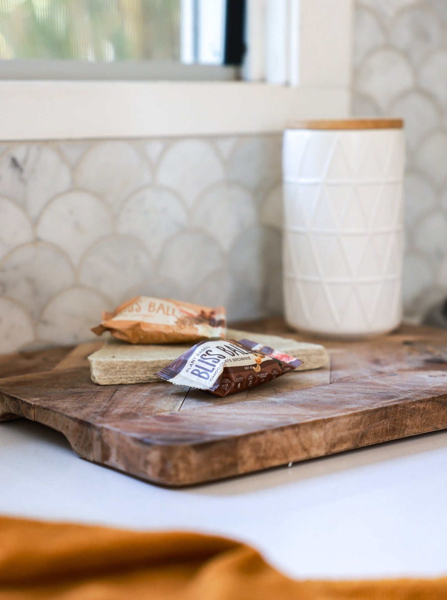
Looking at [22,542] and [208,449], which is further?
[208,449]

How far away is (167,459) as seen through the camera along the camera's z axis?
0.57 m

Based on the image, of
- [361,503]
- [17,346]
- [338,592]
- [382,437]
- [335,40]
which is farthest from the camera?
[335,40]

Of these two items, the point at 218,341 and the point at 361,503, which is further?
the point at 218,341

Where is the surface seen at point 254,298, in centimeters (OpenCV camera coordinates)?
(5, 0, 109)

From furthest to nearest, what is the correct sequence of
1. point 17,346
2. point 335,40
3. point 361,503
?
point 335,40, point 17,346, point 361,503

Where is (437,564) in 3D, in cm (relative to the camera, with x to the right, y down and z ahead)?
(14, 17, 48)

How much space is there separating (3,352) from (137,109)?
354 millimetres

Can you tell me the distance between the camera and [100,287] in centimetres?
95

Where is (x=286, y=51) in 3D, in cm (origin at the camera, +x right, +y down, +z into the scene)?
(9, -36, 105)

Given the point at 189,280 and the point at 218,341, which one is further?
the point at 189,280

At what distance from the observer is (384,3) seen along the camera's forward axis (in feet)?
3.68

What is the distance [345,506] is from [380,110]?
2.51ft

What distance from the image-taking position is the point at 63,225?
35.9 inches

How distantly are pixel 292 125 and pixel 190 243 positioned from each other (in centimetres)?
21

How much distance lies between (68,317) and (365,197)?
0.41 meters

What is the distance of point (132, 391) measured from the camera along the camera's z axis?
0.72 m

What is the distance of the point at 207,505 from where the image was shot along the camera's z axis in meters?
0.55

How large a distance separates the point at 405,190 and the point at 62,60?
584 millimetres

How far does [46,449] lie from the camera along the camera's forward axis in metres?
0.68

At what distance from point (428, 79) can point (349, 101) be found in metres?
0.17

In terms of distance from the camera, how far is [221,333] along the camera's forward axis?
2.68 ft

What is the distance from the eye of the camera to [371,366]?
828 mm
